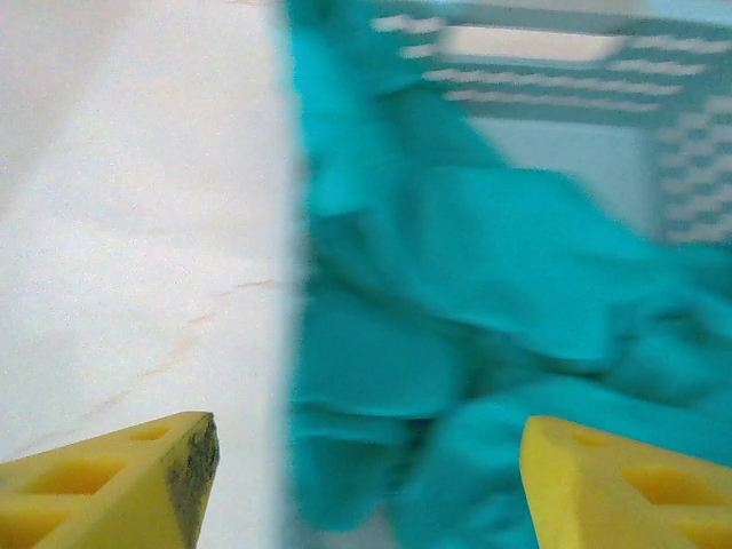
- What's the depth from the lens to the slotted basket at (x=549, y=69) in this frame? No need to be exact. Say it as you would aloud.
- twenty-five centimetres
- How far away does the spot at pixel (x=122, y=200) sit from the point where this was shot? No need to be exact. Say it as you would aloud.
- twenty-four centimetres
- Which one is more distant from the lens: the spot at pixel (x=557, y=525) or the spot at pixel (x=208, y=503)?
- the spot at pixel (x=208, y=503)
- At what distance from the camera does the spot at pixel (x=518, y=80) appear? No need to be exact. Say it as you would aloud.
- twenty-five centimetres
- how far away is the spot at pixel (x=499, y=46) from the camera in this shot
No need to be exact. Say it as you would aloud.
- twenty-seven centimetres
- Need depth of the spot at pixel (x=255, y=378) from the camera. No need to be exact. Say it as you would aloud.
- twenty-three centimetres
